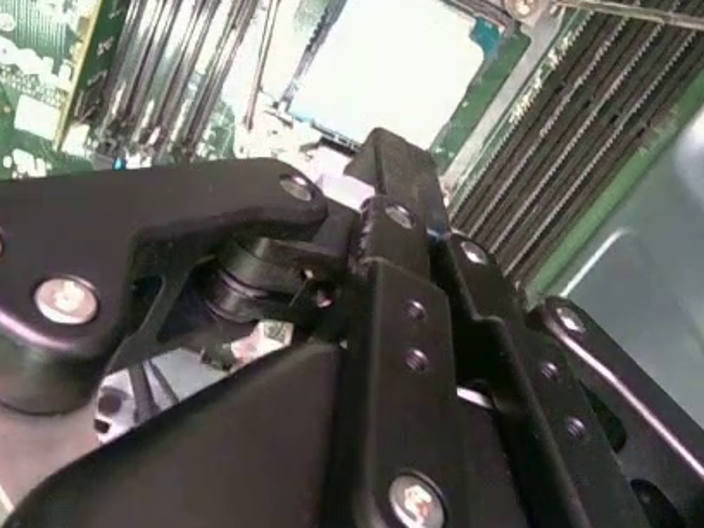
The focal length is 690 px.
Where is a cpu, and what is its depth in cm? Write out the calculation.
Location: (390, 64)
Edges: (328, 34), (456, 108)
Span in pixels = sqrt((456 - 328)^2 + (108 - 34)^2) = 148 px
True span: about 4.5 cm
Distance = focal length * true span / span in pixels = 690 * 4.5 / 148 = 21.0 cm
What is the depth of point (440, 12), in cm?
19.3
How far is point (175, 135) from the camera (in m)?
0.221
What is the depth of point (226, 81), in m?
0.214
